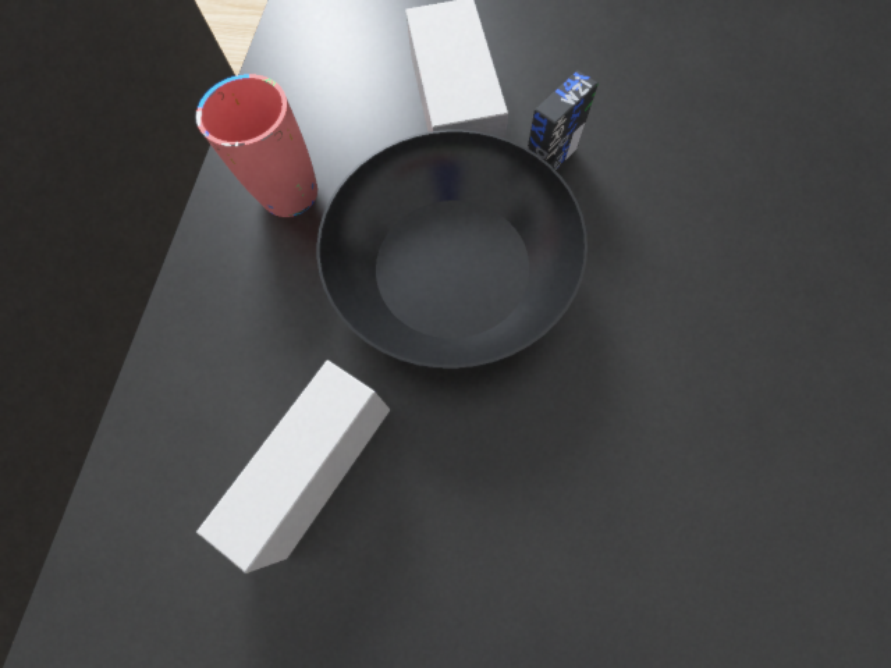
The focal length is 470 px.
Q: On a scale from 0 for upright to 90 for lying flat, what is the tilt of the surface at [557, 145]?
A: 0 deg
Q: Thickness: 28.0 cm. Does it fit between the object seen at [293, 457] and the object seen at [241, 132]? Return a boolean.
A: false
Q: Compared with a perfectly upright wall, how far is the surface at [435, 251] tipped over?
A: 90 deg
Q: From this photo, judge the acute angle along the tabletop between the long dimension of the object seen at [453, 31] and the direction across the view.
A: 79 deg
